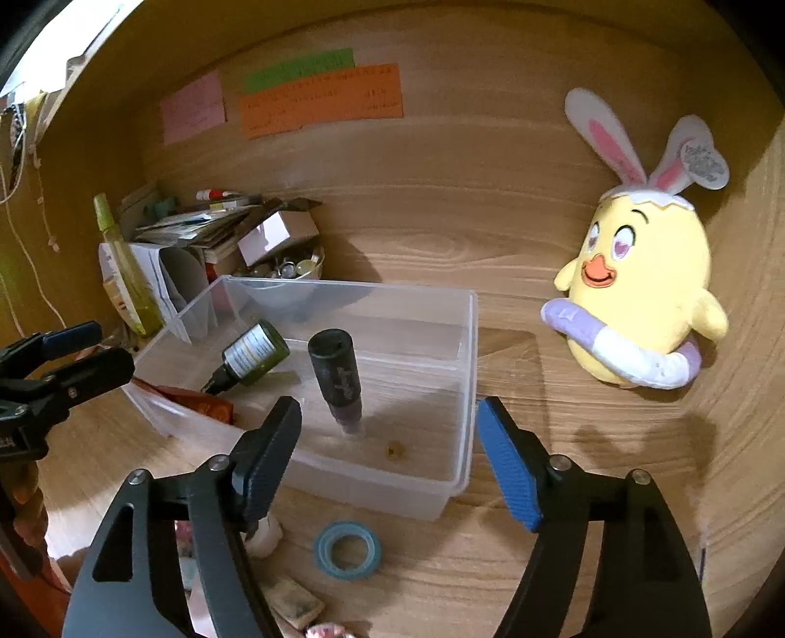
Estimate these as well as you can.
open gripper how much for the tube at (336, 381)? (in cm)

2.5 centimetres

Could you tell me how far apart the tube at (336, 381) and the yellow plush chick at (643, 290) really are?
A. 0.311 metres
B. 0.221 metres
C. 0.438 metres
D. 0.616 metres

B

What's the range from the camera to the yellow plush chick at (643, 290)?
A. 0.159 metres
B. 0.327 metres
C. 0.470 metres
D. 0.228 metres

A

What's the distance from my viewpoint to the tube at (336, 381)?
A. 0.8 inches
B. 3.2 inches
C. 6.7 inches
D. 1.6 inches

C

